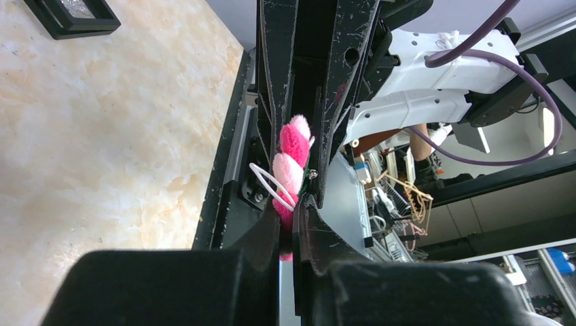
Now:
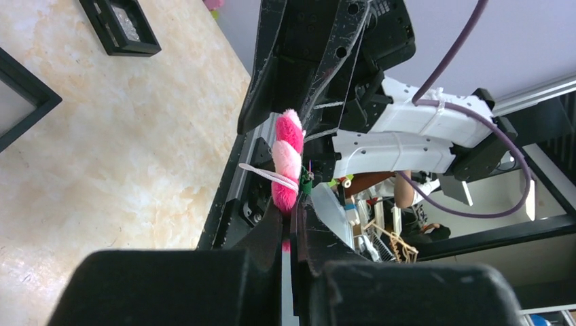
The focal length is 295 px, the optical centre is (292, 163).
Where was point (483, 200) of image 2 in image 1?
[499, 140]
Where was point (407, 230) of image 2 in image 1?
[421, 176]
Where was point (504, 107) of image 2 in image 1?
[526, 42]
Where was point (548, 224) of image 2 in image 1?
[568, 158]
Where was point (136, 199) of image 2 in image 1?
[116, 203]
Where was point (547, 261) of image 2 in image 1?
[566, 195]
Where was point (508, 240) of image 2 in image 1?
[525, 177]
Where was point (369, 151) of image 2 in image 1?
[374, 114]
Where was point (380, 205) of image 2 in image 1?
[392, 155]
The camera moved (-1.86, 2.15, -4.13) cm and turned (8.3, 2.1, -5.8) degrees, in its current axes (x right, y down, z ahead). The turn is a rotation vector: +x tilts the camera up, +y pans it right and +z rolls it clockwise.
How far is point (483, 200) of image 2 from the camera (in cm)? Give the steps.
Match in image 1: (499, 140)
Lens distortion: small
With the camera's turn undone = (499, 140) rotated by (-8.3, -2.1, 5.8) degrees = (483, 203)
Parallax in y = 203 - 200 = 3 px, too small to triangulate
Depth by eye ≈ 423.1 cm
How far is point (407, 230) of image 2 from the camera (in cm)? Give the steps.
Match in image 1: (421, 176)
Lens distortion: small
With the camera's turn undone = (421, 176) rotated by (-8.3, -2.1, 5.8) degrees = (407, 231)
Parallax in y = 231 - 230 = 1 px, too small to triangulate
Depth by eye ≈ 412.8 cm
